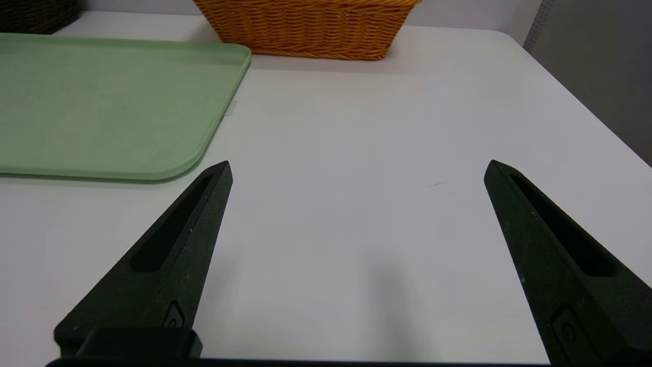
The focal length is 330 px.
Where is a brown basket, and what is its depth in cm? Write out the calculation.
Location: (345, 29)
Opposite edges: (214, 30), (398, 30)
Apparent size = 398 − 214 = 184 px
Physical size ≈ 23.9 cm
Depth = focal length × physical size ÷ apparent size = 330 × 23.9 ÷ 184 = 42.9 cm
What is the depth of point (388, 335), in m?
0.183
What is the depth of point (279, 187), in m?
0.265
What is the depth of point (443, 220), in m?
0.245
